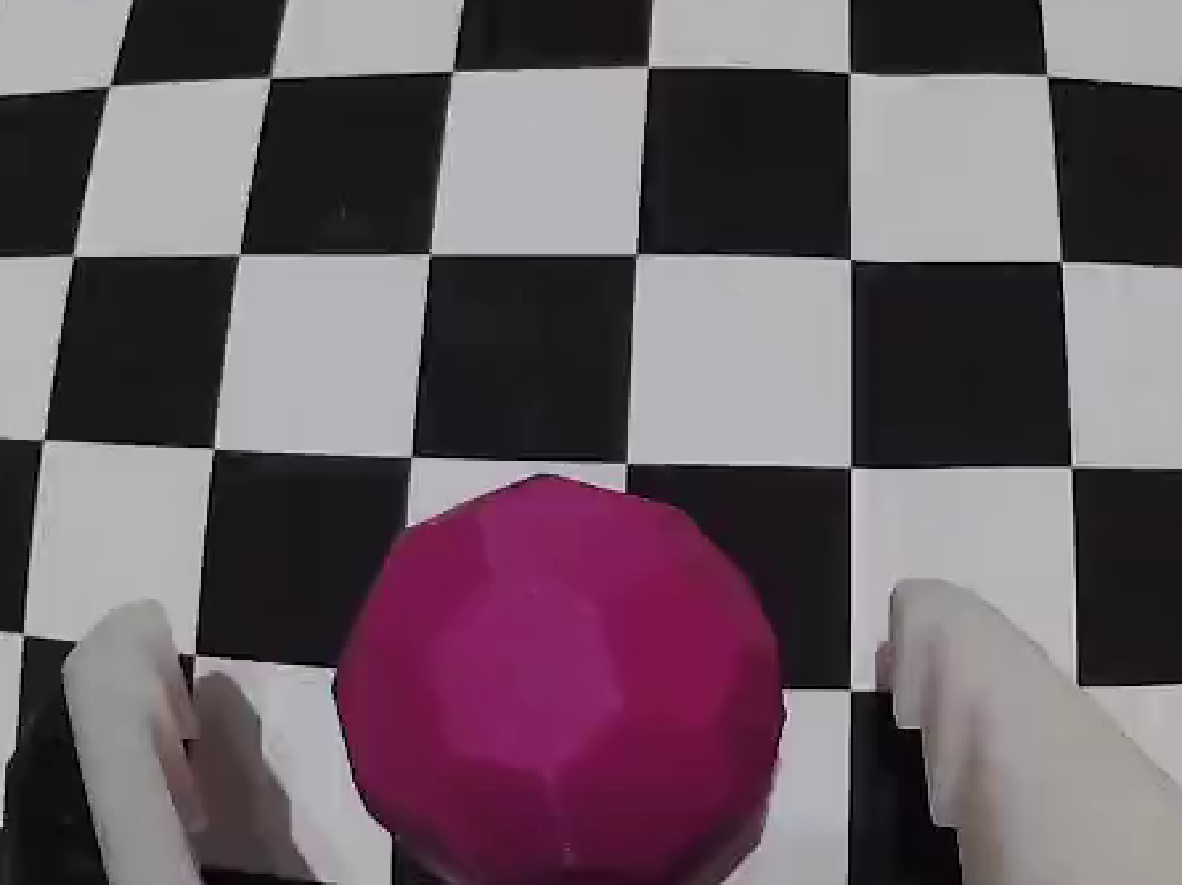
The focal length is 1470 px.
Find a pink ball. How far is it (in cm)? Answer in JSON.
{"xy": [563, 684], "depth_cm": 9.6}
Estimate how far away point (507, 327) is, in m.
0.14
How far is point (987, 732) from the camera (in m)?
0.10
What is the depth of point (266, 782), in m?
0.12
